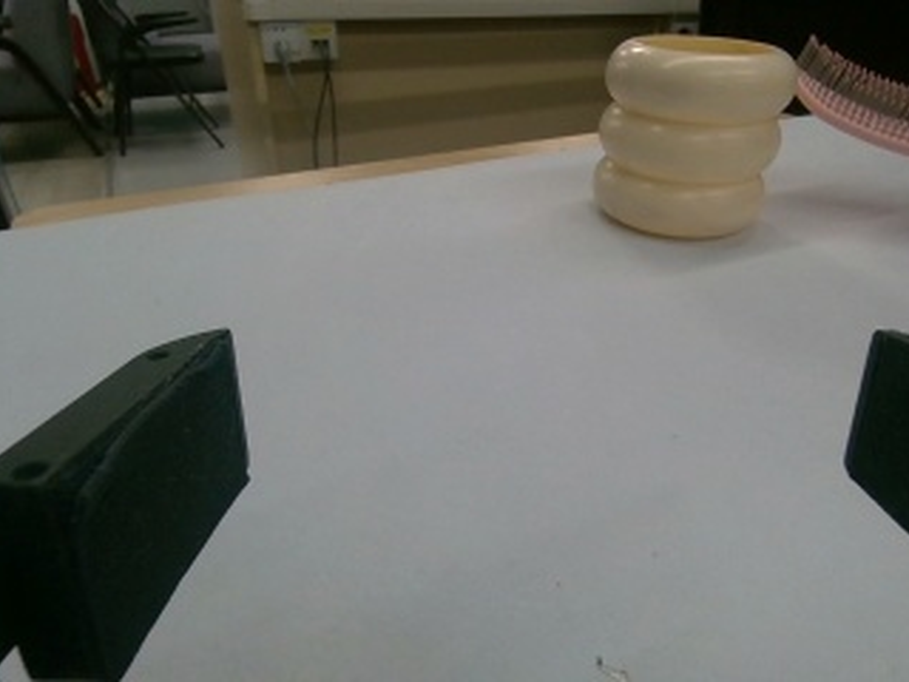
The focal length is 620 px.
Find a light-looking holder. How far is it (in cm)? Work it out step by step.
Location: (691, 134)
Edges: (599, 126), (780, 146)
Size in pixels = sqrt((780 - 599)^2 + (146 - 126)^2) = 182 px
Real size ≈ 10.1 cm
Distance = focal length * real size / size in pixels = 620 * 10.1 / 182 = 34.4 cm
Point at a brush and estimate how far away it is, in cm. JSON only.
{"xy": [901, 109], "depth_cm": 36.9}
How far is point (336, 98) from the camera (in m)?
1.522
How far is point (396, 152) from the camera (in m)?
1.656
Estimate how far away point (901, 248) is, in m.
0.362
